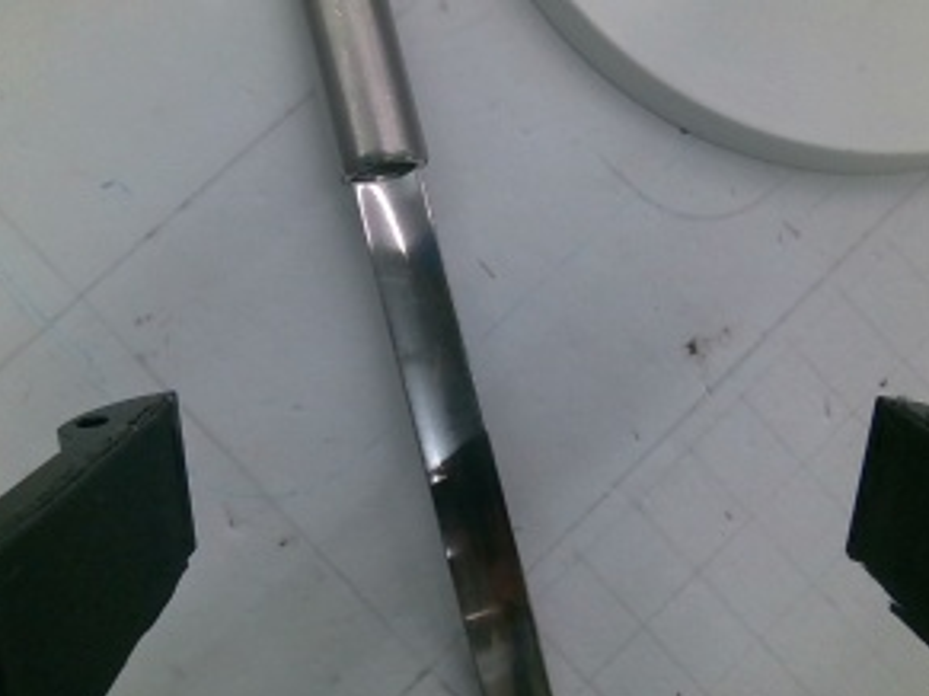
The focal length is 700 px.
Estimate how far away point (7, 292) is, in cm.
17.2
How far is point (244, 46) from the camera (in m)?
0.178
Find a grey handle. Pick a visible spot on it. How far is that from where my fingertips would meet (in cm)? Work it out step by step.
Where the fingertips would meet: at (509, 429), depth ≈ 11.4 cm
Grey handle: at (381, 145), depth ≈ 16.8 cm
Forward = object depth − fingertip depth = 16.8 − 11.4 = 5.4 cm
Right of the fingertips ≈ -2.6 cm
Down from the fingertips ≈ -6.5 cm
Distance = √(forward² + right² + down²) = √(5.4² + (-2.6)² + (-6.5)²) = 8.8 cm
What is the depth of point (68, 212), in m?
0.174
